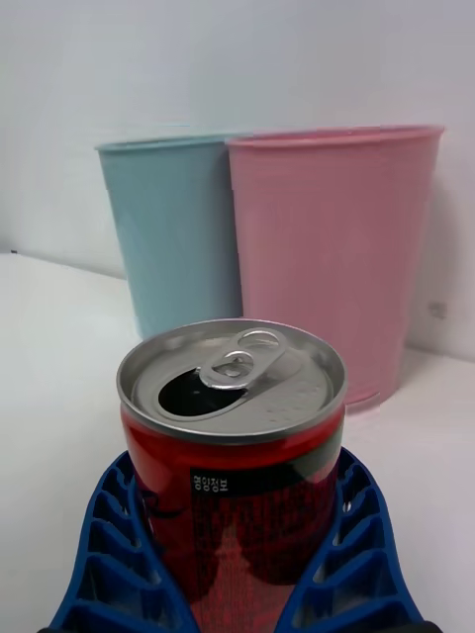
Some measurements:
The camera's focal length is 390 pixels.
[INFO] the point at column 65, row 577 camera depth (metres): 0.231
[INFO] true distance the point at column 364, row 54 to the point at column 247, row 84 (metres): 0.124
[INFO] the point at column 407, row 529 camera range (metres): 0.242
[INFO] extra depth of the point at column 247, row 84 over the point at column 226, row 180 (metres): 0.064
[INFO] closer: the point at column 449, row 461 or the point at column 412, row 307: point at column 449, row 461
